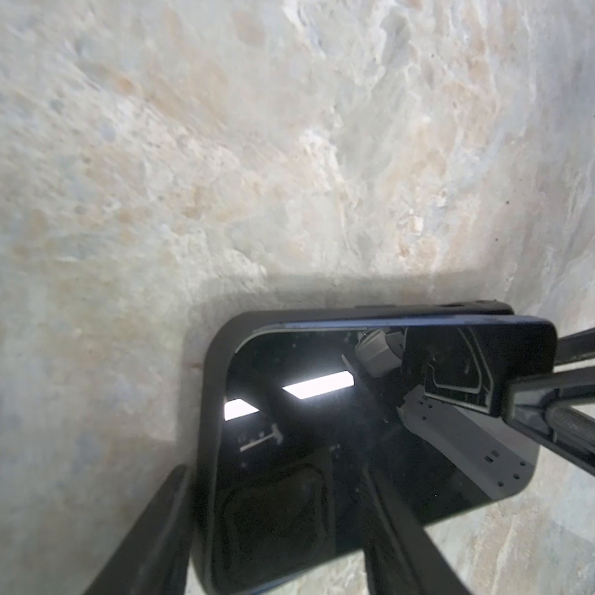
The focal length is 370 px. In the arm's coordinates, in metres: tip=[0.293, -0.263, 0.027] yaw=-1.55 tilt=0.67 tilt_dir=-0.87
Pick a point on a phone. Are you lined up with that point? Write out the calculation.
Phone: pixel (302, 450)
Going straight down, the gripper lands at: (257, 469)
Gap right in the image: about 0.015 m
Gap up in the image: about 0.002 m
Image right, in the arm's axes = (cos(yaw), sin(yaw)) = (cos(-1.55), sin(-1.55)) = (0.021, -1.000)
Image up, in the arm's axes = (-sin(yaw), cos(yaw)) = (1.000, 0.021)
Move = gap right * image right + gap up * image up = 0.015 * (0.021, -1.000) + 0.002 * (1.000, 0.021) = (0.002, -0.015) m
Target = tip + move = (0.293, -0.263) + (0.002, -0.015) = (0.295, -0.278) m
Distance to move = sqrt(0.002^2 + (-0.015)^2) = 0.015 m
Lined up (within 0.02 m)? 0.015 < 0.02, so yes
